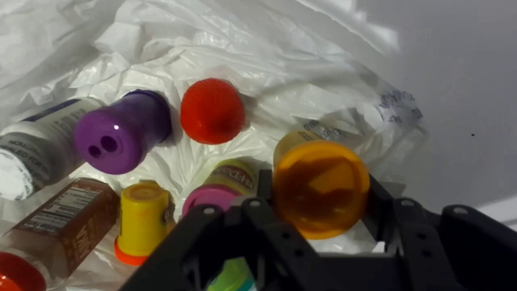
<question>length the purple sharpener please
Answer in millimeters. Digits only.</question>
<answer>66</answer>
<question>Teleop here, how wide is the orange-lidded container so I can set the jaws? Answer in millimeters. Digits only.</question>
<answer>46</answer>
<question>How wide does the purple sharpener measure? Answer in millimeters. Digits only.</question>
<answer>42</answer>
<question>distance from the purple sharpener at pixel (121, 133) to the red-capped jar at pixel (65, 230)? Answer in millimeters. Digits only.</question>
<answer>101</answer>
<question>In this image, which is closer: the orange-lidded container or the white bottle?</question>
<answer>orange-lidded container</answer>
